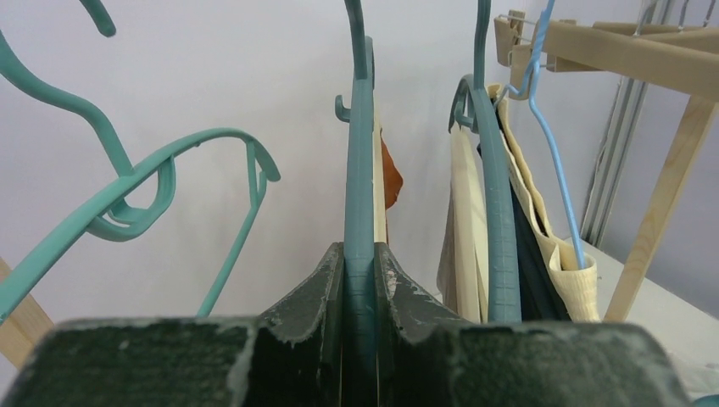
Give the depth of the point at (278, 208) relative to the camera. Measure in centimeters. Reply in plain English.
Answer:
Estimated at 50.0 centimeters.
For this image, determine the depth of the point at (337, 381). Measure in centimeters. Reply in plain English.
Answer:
The point at (337, 381) sits about 9.8 centimeters away.
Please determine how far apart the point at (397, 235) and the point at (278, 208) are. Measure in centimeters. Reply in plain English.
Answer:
The distance is about 21.2 centimeters.
